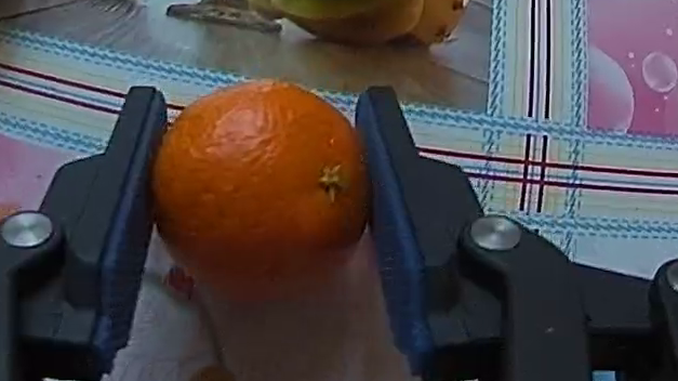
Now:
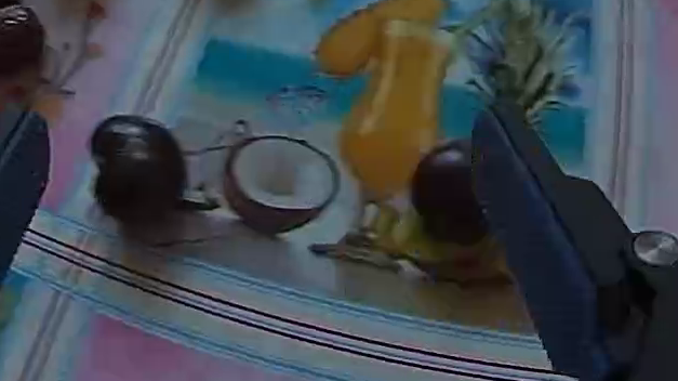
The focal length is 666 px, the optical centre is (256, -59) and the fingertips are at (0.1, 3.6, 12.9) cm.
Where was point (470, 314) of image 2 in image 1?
[366, 81]
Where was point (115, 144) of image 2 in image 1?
out of view
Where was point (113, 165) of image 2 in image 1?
out of view
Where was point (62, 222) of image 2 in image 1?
out of view
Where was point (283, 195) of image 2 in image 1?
out of view
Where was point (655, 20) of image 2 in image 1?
out of view
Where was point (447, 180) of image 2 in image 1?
out of view
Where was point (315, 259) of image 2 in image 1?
[174, 23]
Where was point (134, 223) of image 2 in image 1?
out of view
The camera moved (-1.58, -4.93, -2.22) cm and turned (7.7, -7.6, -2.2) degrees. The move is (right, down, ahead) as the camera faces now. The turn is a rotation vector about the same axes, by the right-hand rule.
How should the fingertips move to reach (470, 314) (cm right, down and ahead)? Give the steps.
Same point in image 1: (366, 81)
Lens distortion: too large to triangulate
Estimated depth ≈ 14.9 cm
Right of the camera ≈ 5.6 cm
Down from the camera ≈ 9.8 cm
From the fingertips = (right, down, depth) − fingertips = (5.6, 9.8, 14.9) − (0.1, 3.6, 12.9) = (5.5, 6.2, 2.0) cm
Between the fingers? no
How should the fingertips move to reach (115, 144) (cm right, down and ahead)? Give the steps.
Same point in image 1: out of view, so can't triangulate
Estimated depth ≈ 17.3 cm
Right of the camera ≈ -3.9 cm
Down from the camera ≈ 5.5 cm
From the fingertips = (right, down, depth) − fingertips = (-3.9, 5.5, 17.3) − (0.1, 3.6, 12.9) = (-4.0, 1.9, 4.4) cm
Between the fingers? no
